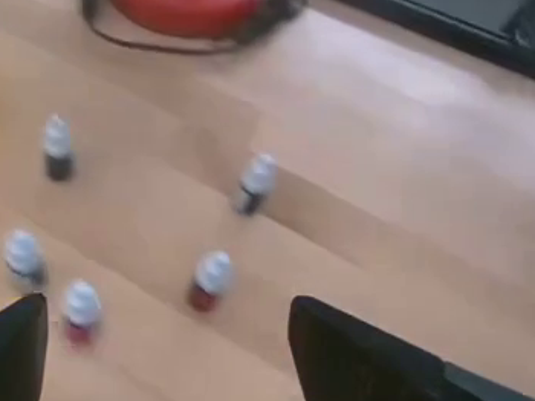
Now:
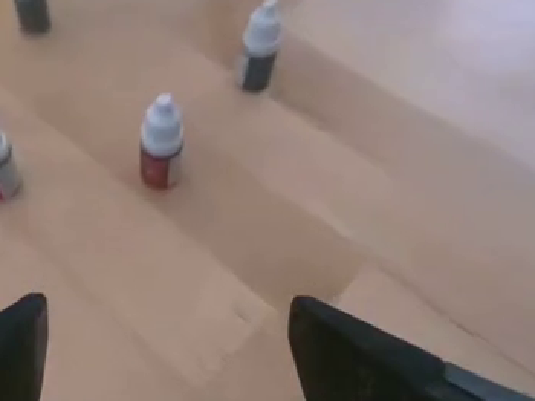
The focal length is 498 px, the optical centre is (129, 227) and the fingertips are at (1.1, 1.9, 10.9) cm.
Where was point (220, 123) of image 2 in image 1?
[231, 243]
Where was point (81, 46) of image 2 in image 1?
[103, 187]
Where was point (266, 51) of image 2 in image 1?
[264, 189]
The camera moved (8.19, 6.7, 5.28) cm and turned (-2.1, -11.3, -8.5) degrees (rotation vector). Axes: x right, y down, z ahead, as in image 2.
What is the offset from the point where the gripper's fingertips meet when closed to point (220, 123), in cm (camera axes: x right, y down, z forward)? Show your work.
In image 1: (231, 243)
Lens distortion: small
Corrected for the turn = (231, 243) rotated by (2.1, 11.3, 8.5) degrees = (336, 249)
Parallax in y = 249 - 123 = 126 px
Pixels from centre = 249 - 227 = 22 px
Depth = (focal length * move down - pixels from centre * move ahead) / parallax = (498 * 6.7 - 22 * 5.28) / 126 = (3336.6 - 116.16) / 126 = 3220.44 / 126 = 25.6 cm
Right of the camera = (x - centre x) * depth / focal length = (220 - 129) * 25.6 / 498 = 4.7 cm
Down from the camera = (y - centre y) * depth / focal length = (123 - 227) * 25.6 / 498 = -5.3 cm
From the fingertips = (right, down, depth) - fingertips = (4.7, -5.3, 25.6) - (1.1, 1.9, 10.9) = (3.6, -7.2, 14.7) cm
Would closing now pinch that exact spot? no
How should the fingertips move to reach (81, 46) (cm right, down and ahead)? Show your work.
In image 1: (103, 187)
Lens distortion: small
Corrected for the turn = (103, 187) rotated by (2.1, 11.3, 8.5) degrees = (209, 172)
Parallax in x = 209 - 81 = 128 px
Pixels from centre = 209 - 129 = 80 px
Depth = (focal length * move right - pixels from centre * move ahead) / parallax = (498 * 8.19 - 80 * 5.28) / 128 = (4078.62 - 422.4) / 128 = 3656.22 / 128 = 28.6 cm
Right of the camera = (x - centre x) * depth / focal length = (81 - 129) * 28.6 / 498 = -2.8 cm
Down from the camera = (y - centre y) * depth / focal length = (46 - 227) * 28.6 / 498 = -10.4 cm
From the fingertips = (right, down, depth) - fingertips = (-2.8, -10.4, 28.6) - (1.1, 1.9, 10.9) = (-3.9, -12.3, 17.7) cm
Would closing now pinch that exact spot? no
